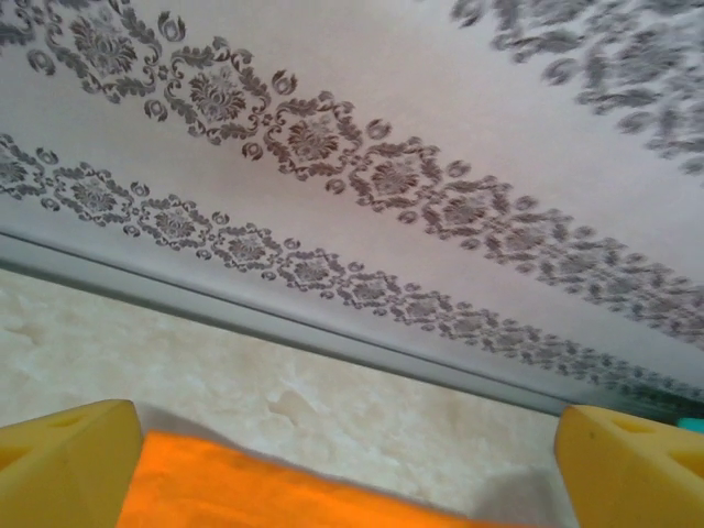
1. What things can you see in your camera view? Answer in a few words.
Wallpapered wall, baseboard, beige surface, orange item, yellow gripper fingers, bit of teal
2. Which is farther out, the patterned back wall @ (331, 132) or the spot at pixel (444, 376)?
spot at pixel (444, 376)
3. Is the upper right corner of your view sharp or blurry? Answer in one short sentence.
The upper right corner looks blurry.
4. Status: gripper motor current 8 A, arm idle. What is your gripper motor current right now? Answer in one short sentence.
My gripper motor current is 8 A.
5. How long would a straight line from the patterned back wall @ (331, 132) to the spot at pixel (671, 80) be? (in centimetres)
17.9
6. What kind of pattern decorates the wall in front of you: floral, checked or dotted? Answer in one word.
Floral
